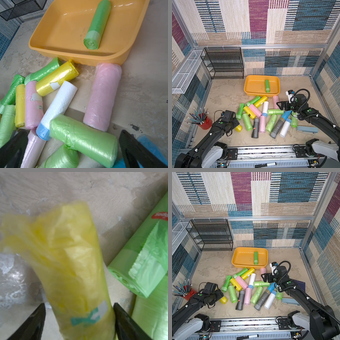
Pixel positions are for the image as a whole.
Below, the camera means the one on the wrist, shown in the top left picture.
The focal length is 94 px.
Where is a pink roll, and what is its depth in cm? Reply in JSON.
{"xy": [102, 96], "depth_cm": 19.6}
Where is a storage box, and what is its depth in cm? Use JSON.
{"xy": [64, 29], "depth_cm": 39.6}
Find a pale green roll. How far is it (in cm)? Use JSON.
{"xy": [83, 139], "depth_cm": 17.9}
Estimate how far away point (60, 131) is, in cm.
20.0
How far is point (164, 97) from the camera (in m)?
0.189
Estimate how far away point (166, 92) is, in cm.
19.0
